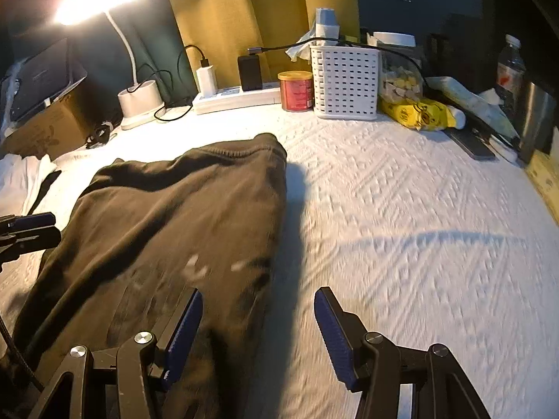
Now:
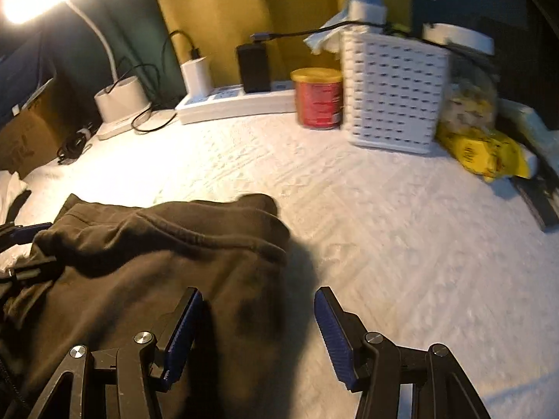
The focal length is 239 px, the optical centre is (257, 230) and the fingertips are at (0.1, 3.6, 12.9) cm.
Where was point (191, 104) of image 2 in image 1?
[204, 99]
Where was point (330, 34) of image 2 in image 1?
[303, 47]
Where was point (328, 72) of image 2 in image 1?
[302, 73]
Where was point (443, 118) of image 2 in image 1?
[382, 93]
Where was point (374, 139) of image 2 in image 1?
[334, 113]
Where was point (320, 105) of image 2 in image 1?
[298, 94]
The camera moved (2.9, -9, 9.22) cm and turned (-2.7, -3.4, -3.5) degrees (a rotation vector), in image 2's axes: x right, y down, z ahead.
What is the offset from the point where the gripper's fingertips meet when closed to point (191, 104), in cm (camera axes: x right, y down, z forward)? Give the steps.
Same point in image 1: (204, 99)
Lens distortion: noticeable, but triangulation still works here
Without the rotation = (204, 99) rotated by (2.7, 3.4, 3.5) degrees = (226, 83)
Disparity in x = 226 - 191 = 35 px
Pixels from centre = 226 - 257 = -31 px
Depth = (focal length · move right - pixels from centre · move ahead) / disparity = (239 · 2.9 - (-31) · 9.22) / 35 = (693.1 - (-285.82)) / 35 = 978.92 / 35 = 28.0 cm
Right of the camera ≈ -8.9 cm
Down from the camera ≈ -16.9 cm
From the fingertips = (right, down, depth) - fingertips = (-8.9, -16.9, 28.0) - (0.1, 3.6, 12.9) = (-9.0, -20.5, 15.1) cm
Would the fingertips close on that exact spot? no
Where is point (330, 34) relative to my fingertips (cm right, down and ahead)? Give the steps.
Same point in image 1: (303, 47)
Lens distortion: too large to triangulate
Depth ≈ 18.0 cm
Right of the camera ≈ 7.7 cm
Down from the camera ≈ -20.8 cm
From the fingertips = (right, down, depth) - fingertips = (7.7, -20.8, 18.0) - (0.1, 3.6, 12.9) = (7.6, -24.4, 5.1) cm
Would the fingertips close on that exact spot? no
